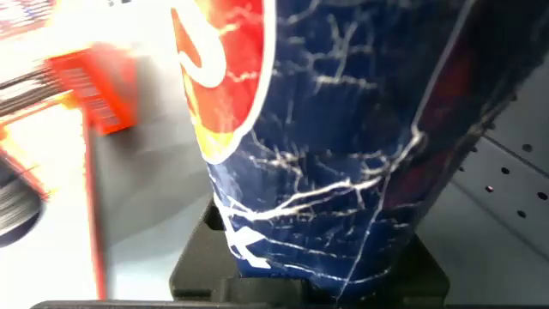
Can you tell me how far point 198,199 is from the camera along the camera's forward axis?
0.927 ft

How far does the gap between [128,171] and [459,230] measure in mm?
332

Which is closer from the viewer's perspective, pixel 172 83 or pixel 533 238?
pixel 533 238

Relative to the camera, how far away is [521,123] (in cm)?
18.5

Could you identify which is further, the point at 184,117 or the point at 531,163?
the point at 184,117

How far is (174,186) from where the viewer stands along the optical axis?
0.968ft

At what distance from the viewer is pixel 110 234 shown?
10.15 inches

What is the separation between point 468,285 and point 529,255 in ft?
0.181

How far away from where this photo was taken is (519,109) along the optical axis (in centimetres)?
18.3

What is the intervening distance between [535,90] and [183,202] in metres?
0.288

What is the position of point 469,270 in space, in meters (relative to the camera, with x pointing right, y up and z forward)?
(0.152, -0.090, 0.216)

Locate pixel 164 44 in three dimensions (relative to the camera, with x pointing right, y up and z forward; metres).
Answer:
(-0.193, 0.195, 0.492)

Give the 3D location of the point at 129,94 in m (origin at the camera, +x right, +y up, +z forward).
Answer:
(-0.182, 0.075, 0.350)

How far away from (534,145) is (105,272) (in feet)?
1.093

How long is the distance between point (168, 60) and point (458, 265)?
461 millimetres

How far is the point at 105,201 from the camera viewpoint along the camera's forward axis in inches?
11.16

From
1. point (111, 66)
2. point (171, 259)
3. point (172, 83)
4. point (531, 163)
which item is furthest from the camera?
point (172, 83)

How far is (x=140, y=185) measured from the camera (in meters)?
0.298

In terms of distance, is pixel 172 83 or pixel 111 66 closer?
pixel 111 66

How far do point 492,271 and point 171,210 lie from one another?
0.910ft

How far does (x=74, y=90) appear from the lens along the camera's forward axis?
276mm

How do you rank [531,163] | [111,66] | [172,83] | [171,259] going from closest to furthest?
[531,163], [171,259], [111,66], [172,83]

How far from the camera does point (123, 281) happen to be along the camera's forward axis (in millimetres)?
226
